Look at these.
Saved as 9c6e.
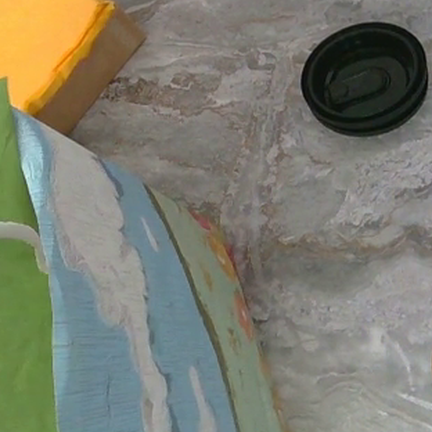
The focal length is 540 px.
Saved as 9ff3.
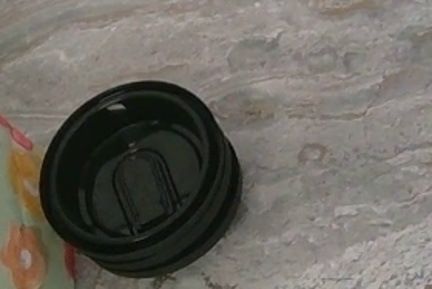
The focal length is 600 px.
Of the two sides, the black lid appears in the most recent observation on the left.
